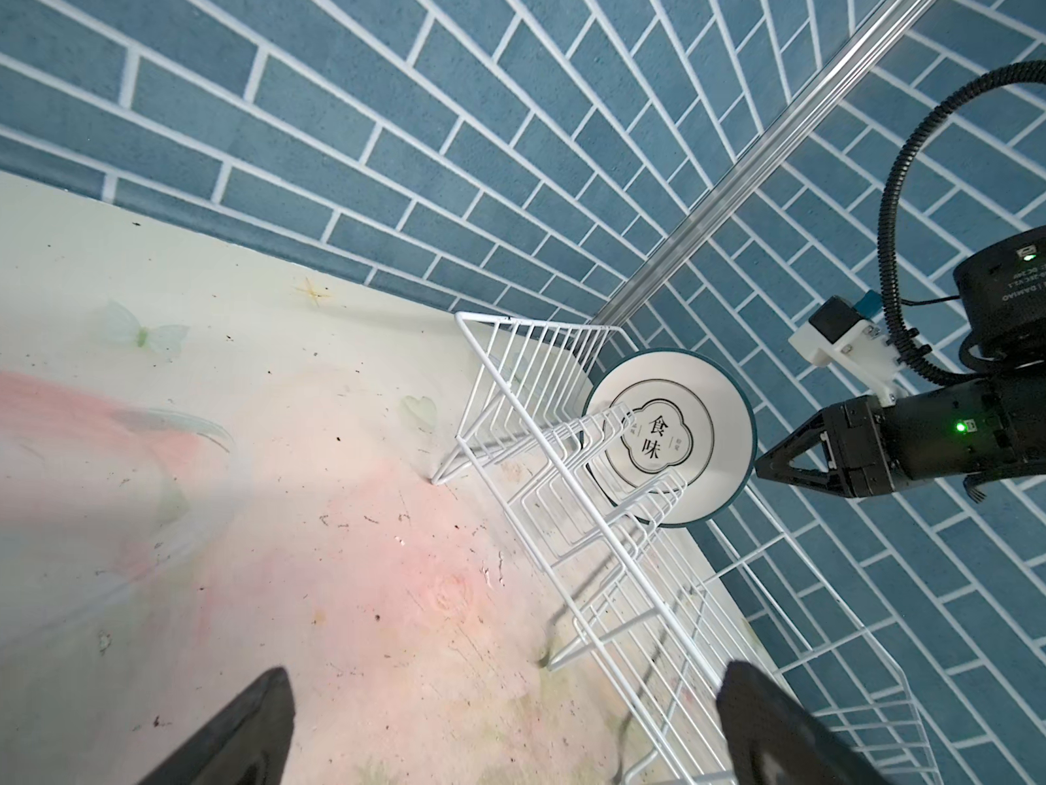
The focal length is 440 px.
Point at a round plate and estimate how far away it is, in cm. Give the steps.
Pixel: (694, 432)
Edges: (623, 481), (730, 378)
Span in the image = sqrt((730 - 623)**2 + (481 - 378)**2) = 149 px
Physical span ~ 14.4 cm
Depth = focal length * physical span / span in the image = 440 * 14.4 / 149 = 42.5 cm
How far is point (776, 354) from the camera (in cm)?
60.2
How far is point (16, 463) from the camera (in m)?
0.19
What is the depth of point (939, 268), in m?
0.51
